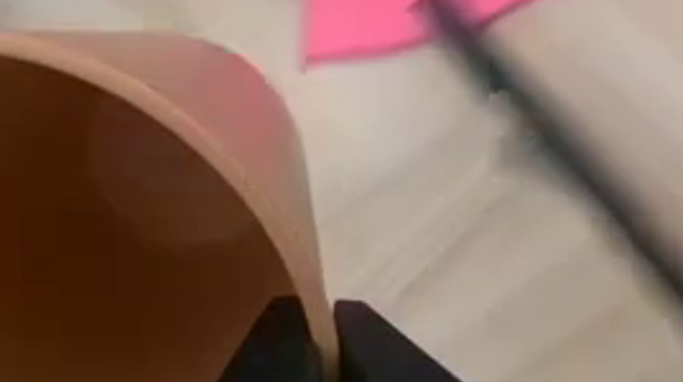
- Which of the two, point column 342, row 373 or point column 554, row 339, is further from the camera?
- point column 554, row 339
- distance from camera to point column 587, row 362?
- 15.8 inches
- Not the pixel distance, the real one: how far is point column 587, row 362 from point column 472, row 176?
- 4.2 inches
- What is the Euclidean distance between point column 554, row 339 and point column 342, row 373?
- 13.4 inches
